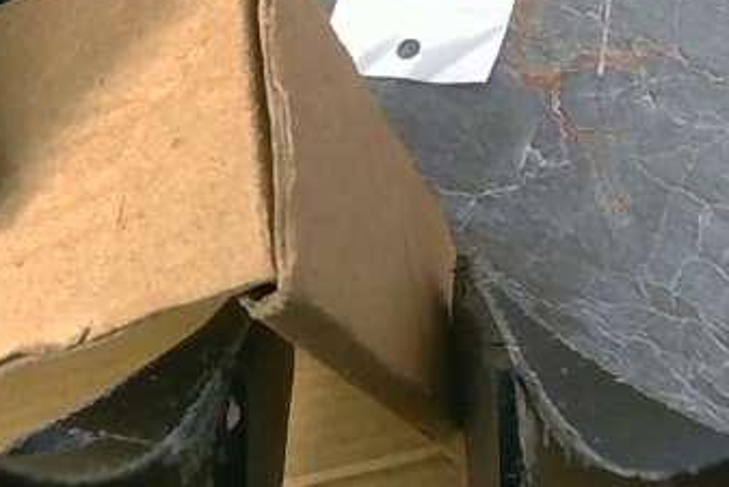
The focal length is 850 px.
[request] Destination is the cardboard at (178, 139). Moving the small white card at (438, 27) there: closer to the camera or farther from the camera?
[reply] closer
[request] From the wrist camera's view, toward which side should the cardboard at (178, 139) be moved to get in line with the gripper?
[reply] right
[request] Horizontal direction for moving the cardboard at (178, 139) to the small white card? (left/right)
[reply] right
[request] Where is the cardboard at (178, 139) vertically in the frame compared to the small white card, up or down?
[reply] down
